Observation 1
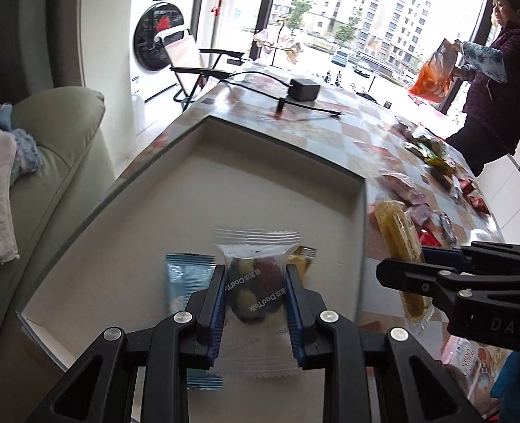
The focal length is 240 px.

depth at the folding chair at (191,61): 995mm
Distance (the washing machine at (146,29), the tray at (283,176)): 1414mm
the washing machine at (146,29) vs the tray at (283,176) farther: the washing machine
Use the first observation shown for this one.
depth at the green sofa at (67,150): 381mm
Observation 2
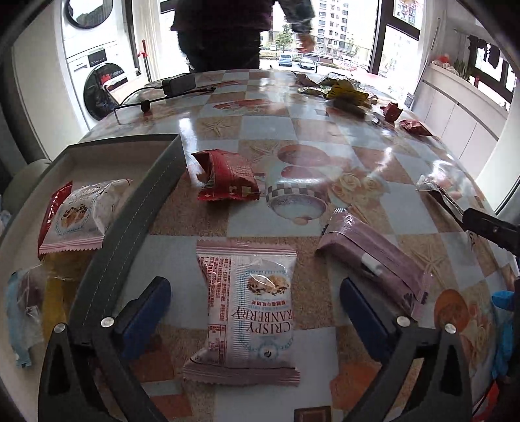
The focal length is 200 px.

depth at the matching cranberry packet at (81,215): 81mm
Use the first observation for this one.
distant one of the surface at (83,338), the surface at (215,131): the surface at (215,131)
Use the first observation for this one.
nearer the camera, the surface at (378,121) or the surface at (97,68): the surface at (378,121)
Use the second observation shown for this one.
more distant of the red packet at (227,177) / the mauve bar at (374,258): the red packet
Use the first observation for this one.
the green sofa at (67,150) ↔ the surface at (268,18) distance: 1878mm
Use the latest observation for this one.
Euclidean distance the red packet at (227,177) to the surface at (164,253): 69mm
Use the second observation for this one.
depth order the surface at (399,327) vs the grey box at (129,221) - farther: the grey box at (129,221)
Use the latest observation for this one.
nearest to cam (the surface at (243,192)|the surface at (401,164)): the surface at (243,192)
